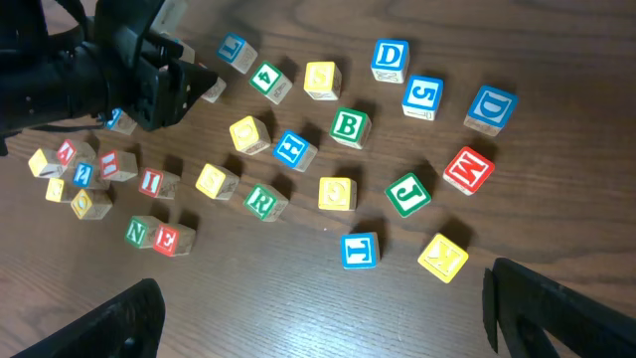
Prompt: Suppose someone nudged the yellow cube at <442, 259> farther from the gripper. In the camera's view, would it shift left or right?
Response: right

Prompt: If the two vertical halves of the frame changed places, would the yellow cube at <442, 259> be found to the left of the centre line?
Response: yes

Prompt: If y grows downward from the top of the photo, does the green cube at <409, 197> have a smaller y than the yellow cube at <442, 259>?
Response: yes

